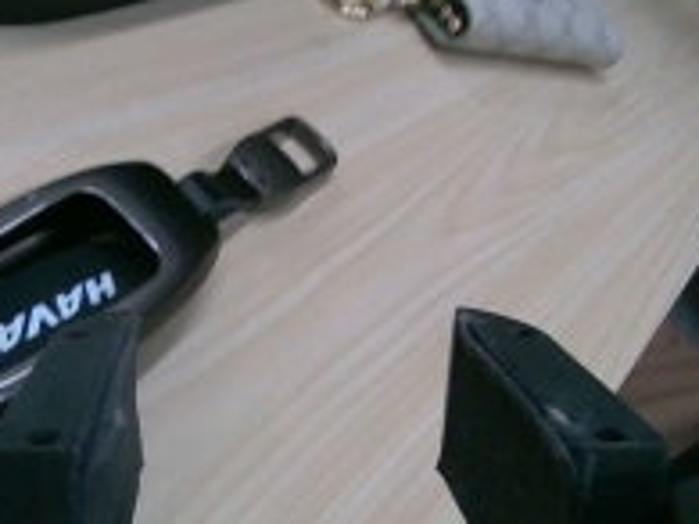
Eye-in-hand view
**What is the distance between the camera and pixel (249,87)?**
24 cm.

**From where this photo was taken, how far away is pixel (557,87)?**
36 cm.

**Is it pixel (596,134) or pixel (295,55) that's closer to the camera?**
Pixel (295,55).

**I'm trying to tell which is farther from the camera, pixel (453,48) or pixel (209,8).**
Pixel (453,48).

